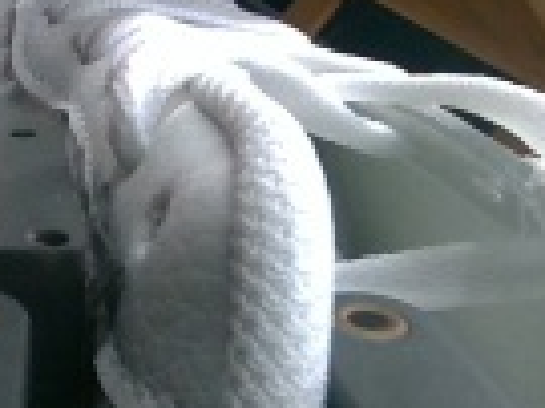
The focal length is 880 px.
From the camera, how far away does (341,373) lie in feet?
0.251

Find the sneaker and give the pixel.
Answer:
(10, 2)

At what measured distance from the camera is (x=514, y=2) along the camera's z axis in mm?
320

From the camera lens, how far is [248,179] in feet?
0.294

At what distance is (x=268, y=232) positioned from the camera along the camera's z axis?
85 mm

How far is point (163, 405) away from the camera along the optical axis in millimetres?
85

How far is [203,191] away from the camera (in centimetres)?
9.2

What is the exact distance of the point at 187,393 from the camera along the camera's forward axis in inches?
3.32

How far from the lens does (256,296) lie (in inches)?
3.22
